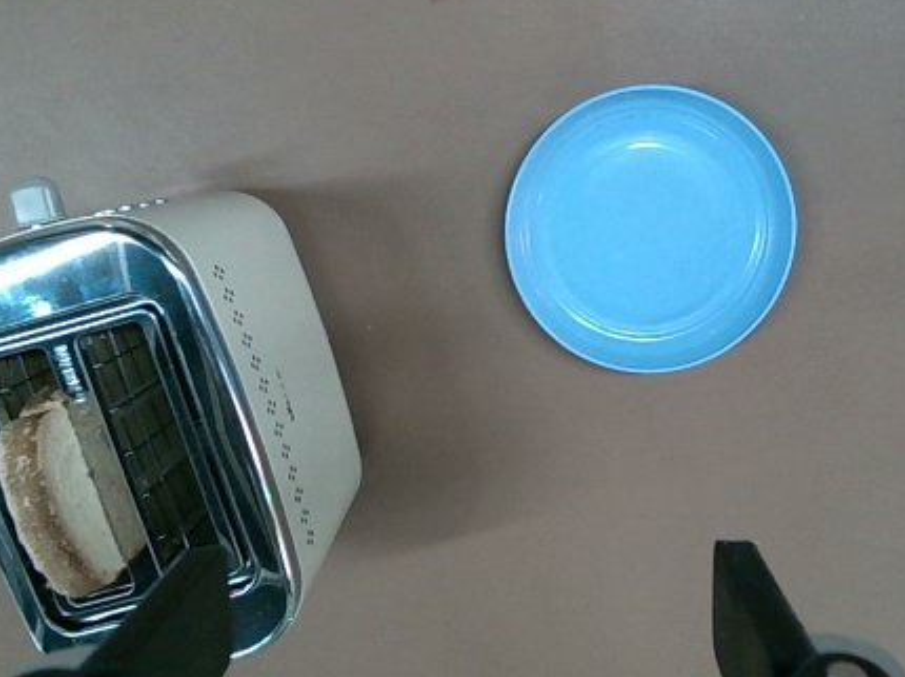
1. Within the frame, could more equal-width items be lined up side by side to the right of the toaster than to its left?
yes
2. If the arm reached for the image centre instead of the blue plate located at column 651, row 226, which way would it need to shift to reach the blue plate located at column 651, row 226, right or left?
right
3. Would swinging the camera left bring the blue plate located at column 651, row 226 closer to the middle of the image?
no
